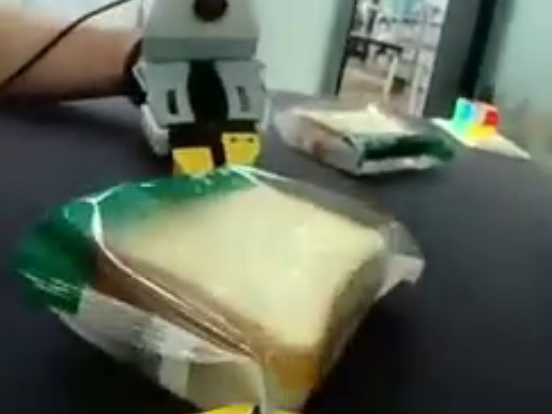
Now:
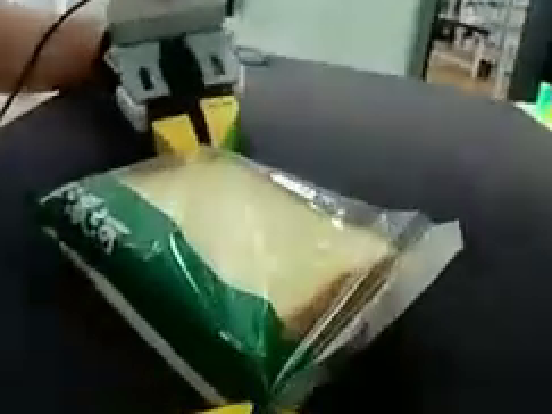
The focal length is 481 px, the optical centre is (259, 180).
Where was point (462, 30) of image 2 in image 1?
[375, 47]
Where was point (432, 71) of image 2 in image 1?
[345, 88]
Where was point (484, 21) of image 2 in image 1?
[398, 38]
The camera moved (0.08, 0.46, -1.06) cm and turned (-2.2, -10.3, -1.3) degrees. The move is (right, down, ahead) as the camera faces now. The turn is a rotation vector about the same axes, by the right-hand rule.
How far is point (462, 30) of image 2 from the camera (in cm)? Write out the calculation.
In image 1: (375, 47)
Lens distortion: too large to triangulate
Depth by eye ≈ 152.5 cm
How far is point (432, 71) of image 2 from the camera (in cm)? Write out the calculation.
In image 1: (345, 88)
Lens distortion: too large to triangulate
Depth by eye ≈ 162.3 cm
